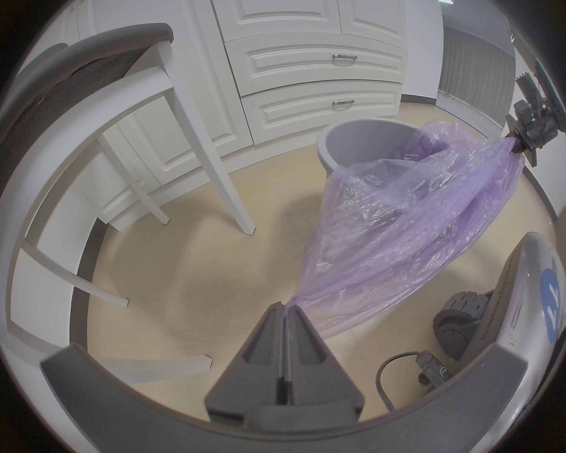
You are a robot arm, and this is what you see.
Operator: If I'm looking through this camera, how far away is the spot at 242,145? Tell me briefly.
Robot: Close to 51.8 cm.
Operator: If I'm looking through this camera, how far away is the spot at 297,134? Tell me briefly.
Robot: Close to 56.2 cm.
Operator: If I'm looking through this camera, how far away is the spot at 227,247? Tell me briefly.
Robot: Close to 39.1 cm.
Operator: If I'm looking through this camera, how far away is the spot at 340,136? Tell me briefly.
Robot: Close to 20.4 cm.
